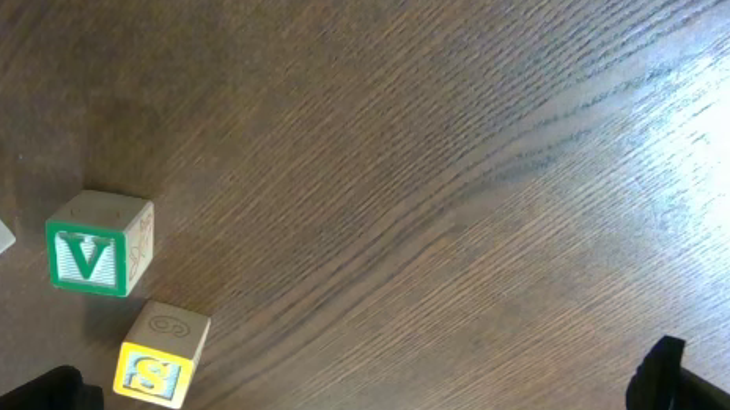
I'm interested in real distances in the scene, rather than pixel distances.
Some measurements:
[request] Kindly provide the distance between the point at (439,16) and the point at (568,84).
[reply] 5.5 centimetres.
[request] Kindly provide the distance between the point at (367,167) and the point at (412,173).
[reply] 1.9 centimetres.
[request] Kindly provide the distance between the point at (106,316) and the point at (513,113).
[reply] 20.3 centimetres.
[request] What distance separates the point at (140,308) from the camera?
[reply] 23.3 centimetres.
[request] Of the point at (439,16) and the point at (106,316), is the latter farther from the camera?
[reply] Yes.
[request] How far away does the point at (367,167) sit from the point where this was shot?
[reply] 20.7 centimetres.
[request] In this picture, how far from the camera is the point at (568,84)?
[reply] 19.5 centimetres.
